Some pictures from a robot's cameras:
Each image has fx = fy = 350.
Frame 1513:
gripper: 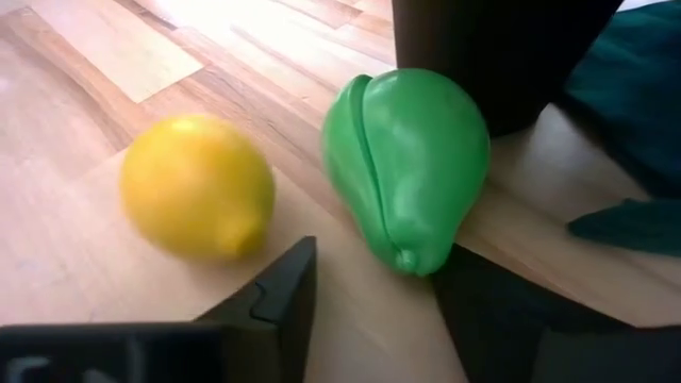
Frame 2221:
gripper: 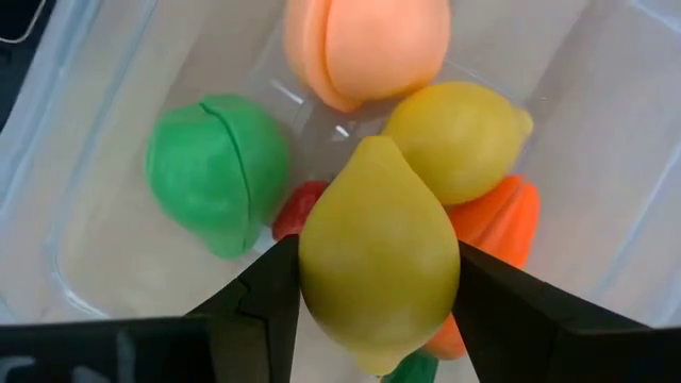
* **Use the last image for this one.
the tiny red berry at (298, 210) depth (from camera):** 11.8cm
